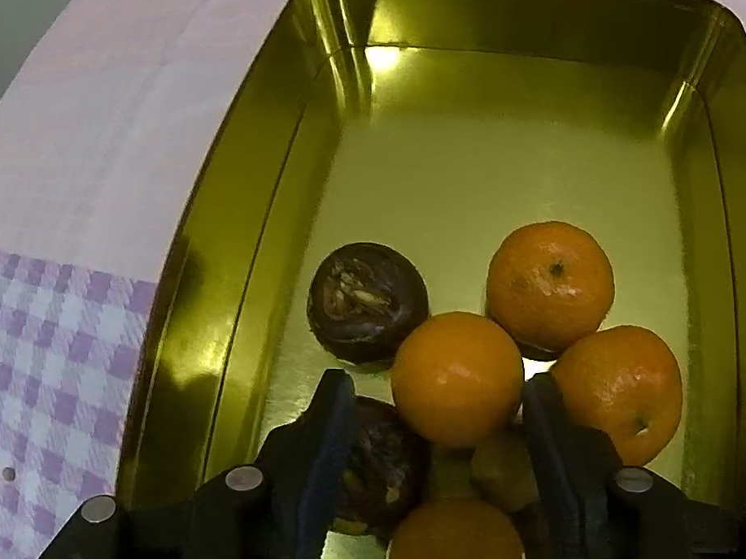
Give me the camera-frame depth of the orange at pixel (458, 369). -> Maybe 0.120 m.
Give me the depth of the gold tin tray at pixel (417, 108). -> Maybe 0.197 m.
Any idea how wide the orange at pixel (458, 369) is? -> It's about 0.035 m across.
